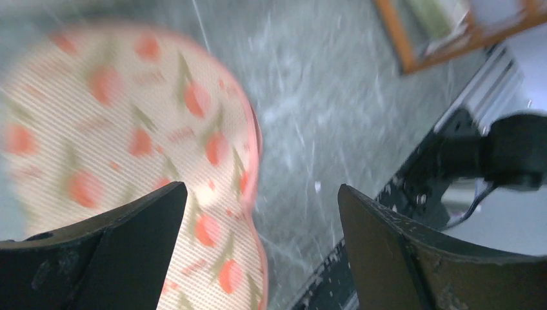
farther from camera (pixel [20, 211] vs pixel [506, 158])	Pixel [506, 158]
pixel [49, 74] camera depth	20.8 centimeters
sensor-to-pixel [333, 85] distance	35.2 centimeters
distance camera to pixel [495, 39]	30.2 centimeters
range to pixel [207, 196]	25.0 centimeters
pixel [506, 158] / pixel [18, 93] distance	47.0 centimeters
